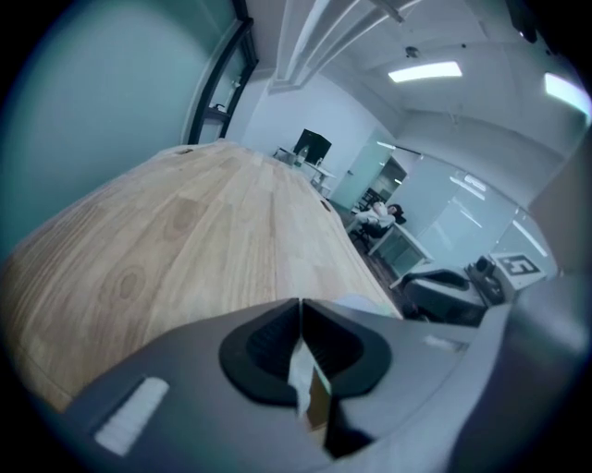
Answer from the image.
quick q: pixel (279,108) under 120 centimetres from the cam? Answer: nope
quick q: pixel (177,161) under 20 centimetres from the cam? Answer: nope
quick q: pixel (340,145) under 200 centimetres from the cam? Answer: nope
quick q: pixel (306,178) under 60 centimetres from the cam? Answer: nope
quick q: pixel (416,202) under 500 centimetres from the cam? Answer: yep
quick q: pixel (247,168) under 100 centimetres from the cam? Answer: yep
